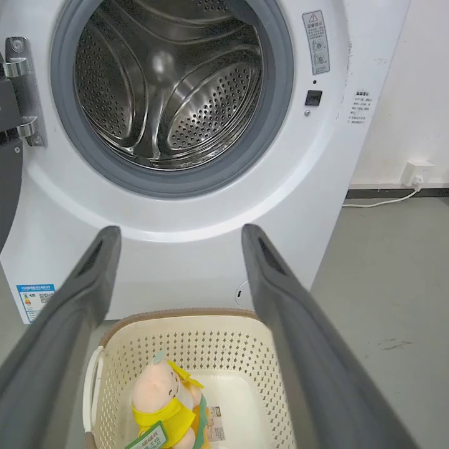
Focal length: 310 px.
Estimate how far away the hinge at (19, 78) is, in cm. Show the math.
Physical size ~ 13.7 cm
Opposite edges: (12, 37), (33, 145)
Size in pixels = sqrt((33 - 12)**2 + (145 - 37)**2) = 110 px
Depth = focal length * physical size / size in pixels = 310 * 13.7 / 110 = 38.6 cm
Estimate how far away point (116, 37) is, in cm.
68.4
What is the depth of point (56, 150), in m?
0.449
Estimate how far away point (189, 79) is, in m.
0.756
